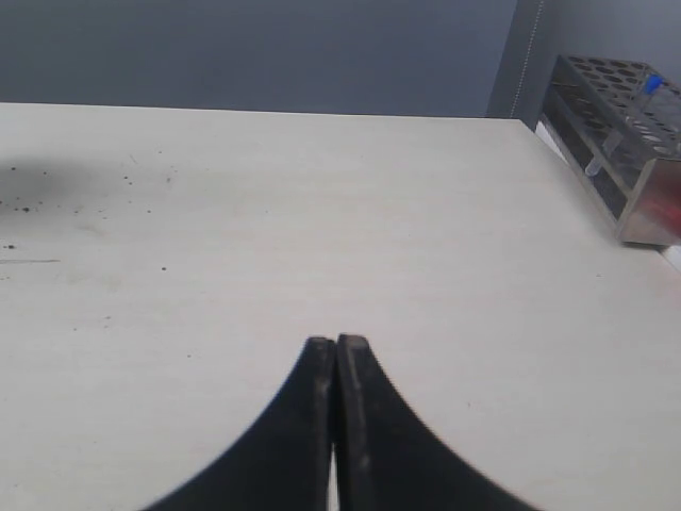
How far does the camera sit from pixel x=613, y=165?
Approximately 0.510 metres.

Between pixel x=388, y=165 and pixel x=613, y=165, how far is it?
Approximately 0.222 metres.

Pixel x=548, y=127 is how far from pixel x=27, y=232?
Estimated: 0.591 metres.

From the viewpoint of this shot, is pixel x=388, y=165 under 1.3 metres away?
Yes

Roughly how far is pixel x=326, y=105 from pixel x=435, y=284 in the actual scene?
About 0.593 metres, straight-line.

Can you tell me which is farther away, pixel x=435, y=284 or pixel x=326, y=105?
Pixel x=326, y=105 is further away.

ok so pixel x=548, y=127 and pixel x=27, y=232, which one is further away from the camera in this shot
Pixel x=548, y=127 lies farther out.

